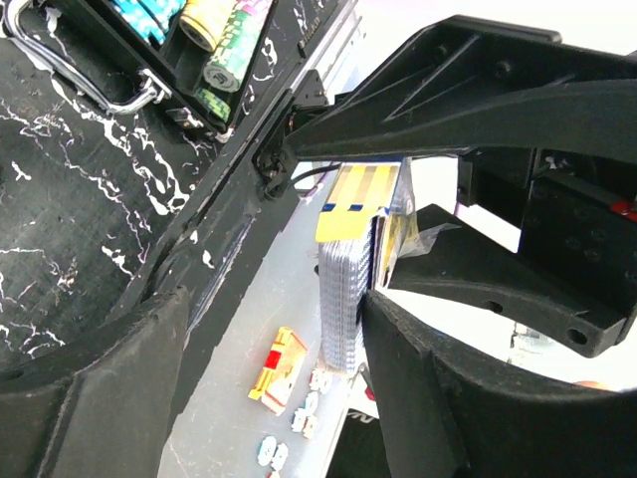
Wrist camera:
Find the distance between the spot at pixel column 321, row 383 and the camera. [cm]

About 74.7 centimeters.

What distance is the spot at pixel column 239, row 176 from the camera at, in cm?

About 49.8 centimeters.

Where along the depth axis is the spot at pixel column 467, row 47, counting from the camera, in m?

About 0.160 meters.

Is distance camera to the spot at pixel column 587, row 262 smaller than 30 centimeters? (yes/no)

Yes.

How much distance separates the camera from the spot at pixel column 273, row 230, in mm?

About 568 millimeters.

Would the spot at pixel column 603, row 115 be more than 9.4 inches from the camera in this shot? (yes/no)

No.

